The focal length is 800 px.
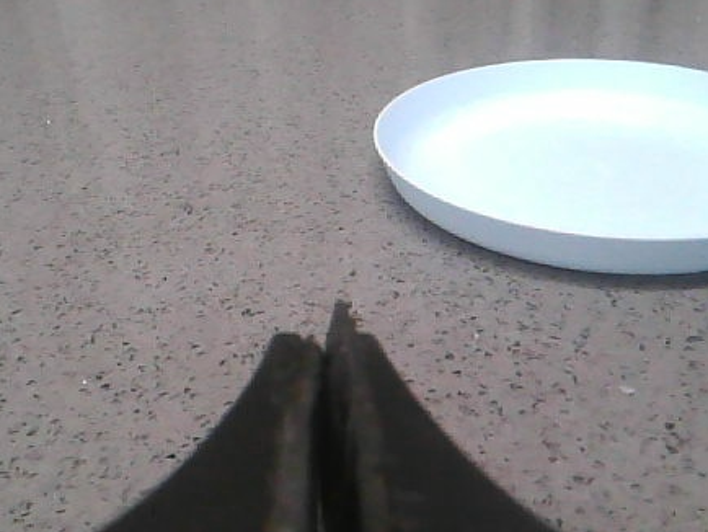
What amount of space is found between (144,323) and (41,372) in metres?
0.034

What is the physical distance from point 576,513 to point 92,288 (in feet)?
0.565

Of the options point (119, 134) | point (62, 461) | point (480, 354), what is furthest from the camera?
point (119, 134)

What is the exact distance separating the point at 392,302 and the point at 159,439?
88mm

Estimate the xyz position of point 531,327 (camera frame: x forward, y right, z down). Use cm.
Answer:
(25.0, 5.4, 1.9)

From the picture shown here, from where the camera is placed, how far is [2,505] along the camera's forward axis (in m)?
0.194

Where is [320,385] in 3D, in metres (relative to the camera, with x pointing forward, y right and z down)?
(0.108, -0.005, 0.016)

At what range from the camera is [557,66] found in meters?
0.409

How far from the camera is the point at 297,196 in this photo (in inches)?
13.07

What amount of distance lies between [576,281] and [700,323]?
0.039 metres

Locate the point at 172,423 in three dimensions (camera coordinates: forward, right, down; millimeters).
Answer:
(217, -49, 42)

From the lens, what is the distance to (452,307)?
0.259m

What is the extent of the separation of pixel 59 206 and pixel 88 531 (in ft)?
0.586

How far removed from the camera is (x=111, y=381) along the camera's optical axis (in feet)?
0.763

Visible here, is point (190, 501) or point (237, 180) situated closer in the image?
point (190, 501)

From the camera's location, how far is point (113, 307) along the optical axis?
26.4cm

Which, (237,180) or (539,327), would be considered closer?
(539,327)

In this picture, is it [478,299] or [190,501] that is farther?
[478,299]

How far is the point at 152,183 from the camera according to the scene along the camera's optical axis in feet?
1.138

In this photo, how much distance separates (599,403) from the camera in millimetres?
219

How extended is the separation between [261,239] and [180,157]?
0.305ft

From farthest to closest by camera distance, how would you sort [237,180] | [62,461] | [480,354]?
[237,180] → [480,354] → [62,461]

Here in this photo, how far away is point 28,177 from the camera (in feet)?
1.168
